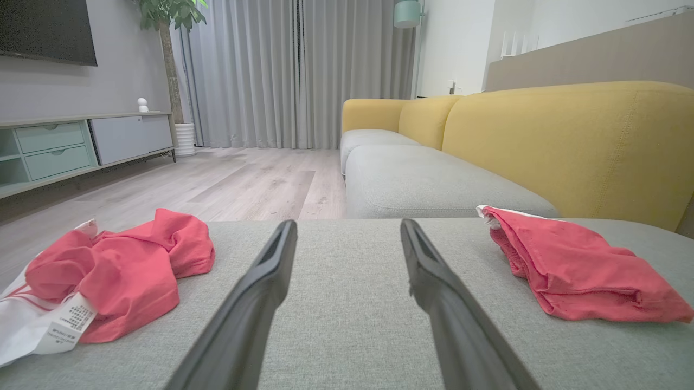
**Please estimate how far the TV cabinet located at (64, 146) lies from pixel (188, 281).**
approx. 200.4cm

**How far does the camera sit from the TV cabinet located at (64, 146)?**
approx. 152.6cm

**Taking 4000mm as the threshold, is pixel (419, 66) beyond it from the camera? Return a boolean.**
false

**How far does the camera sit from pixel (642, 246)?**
approx. 41.3cm

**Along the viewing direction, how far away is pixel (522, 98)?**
approx. 100.0cm

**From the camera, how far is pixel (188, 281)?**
approx. 31.4cm

